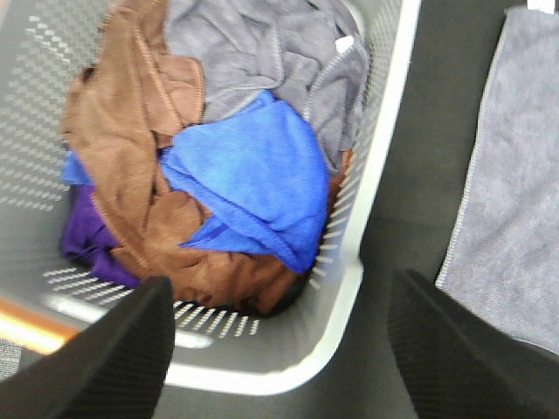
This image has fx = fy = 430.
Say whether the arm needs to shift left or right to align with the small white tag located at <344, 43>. right
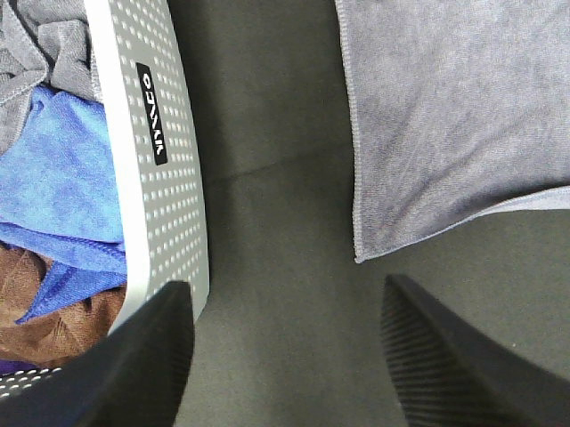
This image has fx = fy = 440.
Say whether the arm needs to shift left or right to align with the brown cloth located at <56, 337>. left
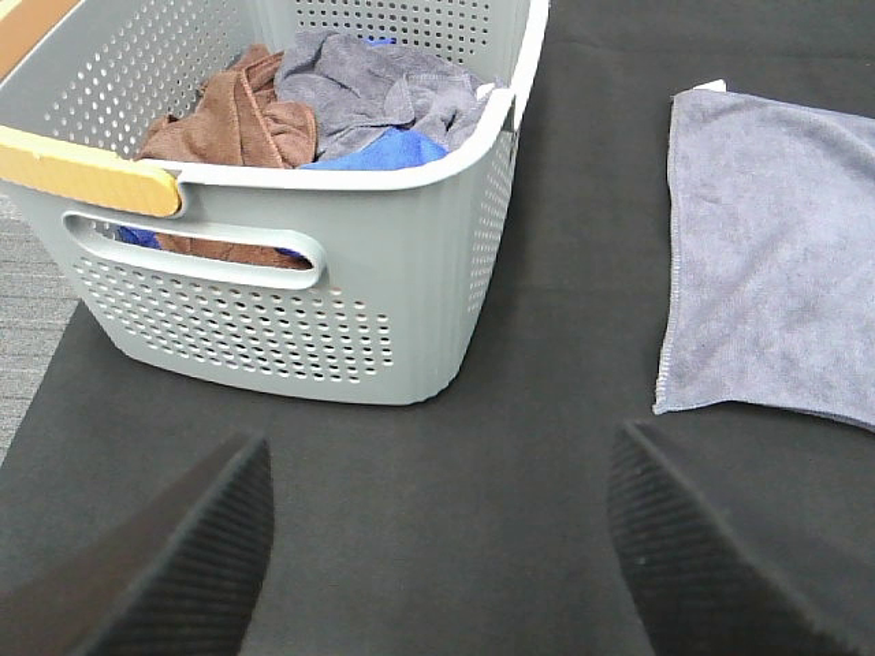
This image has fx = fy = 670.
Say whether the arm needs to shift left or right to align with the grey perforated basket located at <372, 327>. left
